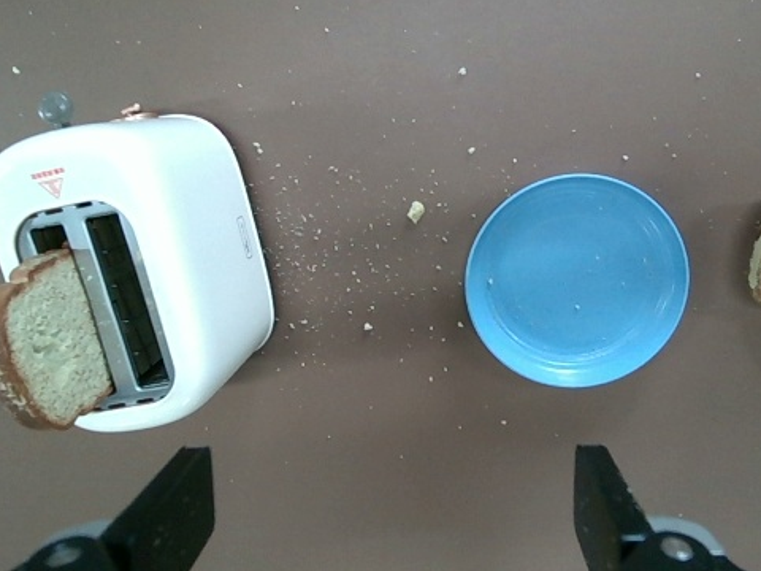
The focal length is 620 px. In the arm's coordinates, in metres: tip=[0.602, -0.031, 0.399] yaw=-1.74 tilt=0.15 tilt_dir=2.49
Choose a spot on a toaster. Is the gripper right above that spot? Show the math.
Toaster: pixel (178, 237)
Spot straight below the gripper: (455, 194)
Offset right in the picture ≈ -0.186 m
Offset up in the picture ≈ -0.001 m
Picture right, in the arm's axes = (cos(yaw), sin(yaw)) = (cos(-1.74), sin(-1.74)) = (-0.168, -0.986)
Picture up, in the arm's axes = (-sin(yaw), cos(yaw)) = (0.986, -0.168)
Move = offset right × picture right + offset up × picture up = -0.186 × (-0.168, -0.986) + (-0.001) × (0.986, -0.168) = (0.030, 0.184) m
Goal = tip + move = (0.602, -0.031) + (0.030, 0.184) = (0.632, 0.153) m
Distance to move = √(0.030² + 0.184²) = 0.186 m
Lined up (within 0.02 m)? 0.186 ≥ 0.02, so no
